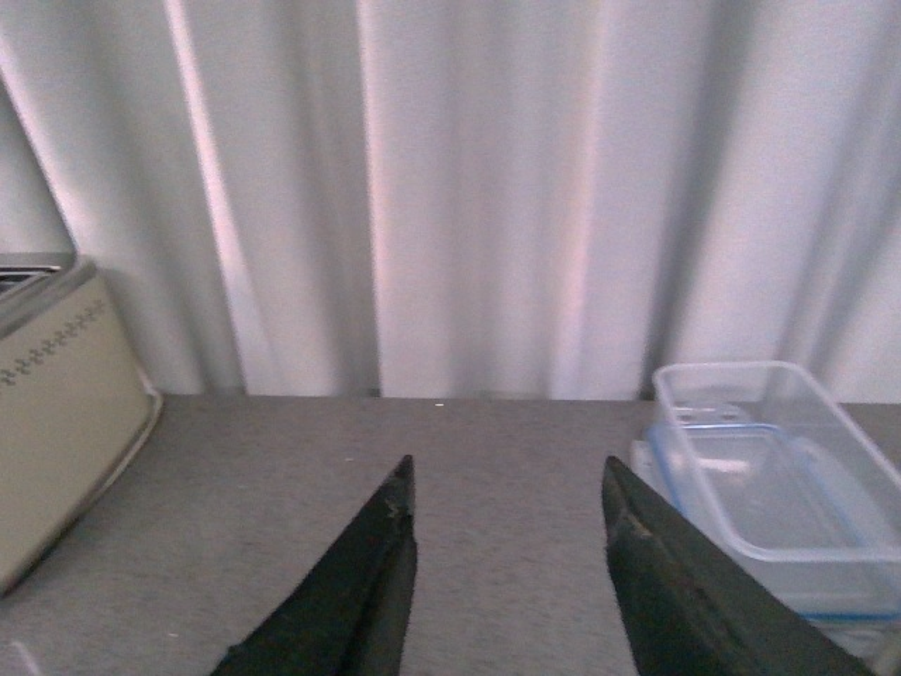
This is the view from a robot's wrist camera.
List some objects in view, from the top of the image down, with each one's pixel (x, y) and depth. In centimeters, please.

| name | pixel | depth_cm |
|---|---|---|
| white curtain | [558, 199] | 48.7 |
| clear plastic container | [758, 457] | 48.4 |

